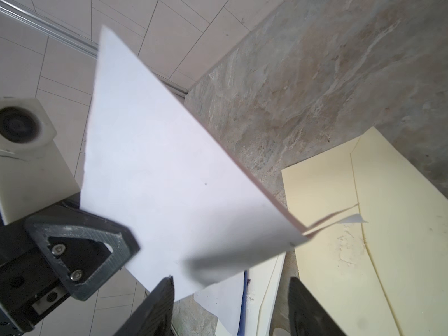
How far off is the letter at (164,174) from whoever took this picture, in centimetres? Approximately 7.8 centimetres
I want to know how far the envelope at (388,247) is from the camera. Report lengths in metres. Approximately 0.176 metres
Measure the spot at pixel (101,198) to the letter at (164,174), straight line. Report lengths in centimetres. Approximately 5.4 centimetres
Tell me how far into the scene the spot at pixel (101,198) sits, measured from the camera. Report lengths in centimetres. Approximately 10.6 centimetres
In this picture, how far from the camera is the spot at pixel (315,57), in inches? Approximately 11.9 inches
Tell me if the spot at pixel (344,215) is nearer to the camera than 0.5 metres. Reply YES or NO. YES
